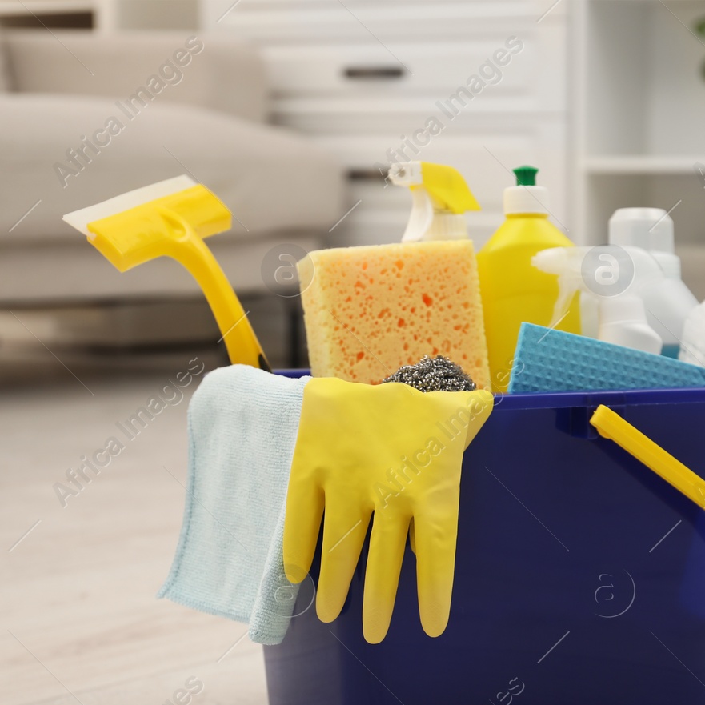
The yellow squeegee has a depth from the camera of 1.57 metres.
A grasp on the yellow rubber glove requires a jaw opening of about 0.11 metres.
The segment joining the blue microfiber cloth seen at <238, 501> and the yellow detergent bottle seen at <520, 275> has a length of 0.29 metres.
